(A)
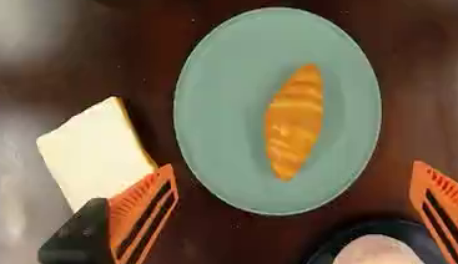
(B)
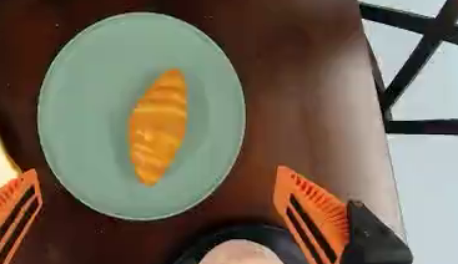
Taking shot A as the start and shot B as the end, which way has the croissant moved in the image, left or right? left
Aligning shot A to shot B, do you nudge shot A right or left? left
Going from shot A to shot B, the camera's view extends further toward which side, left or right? right
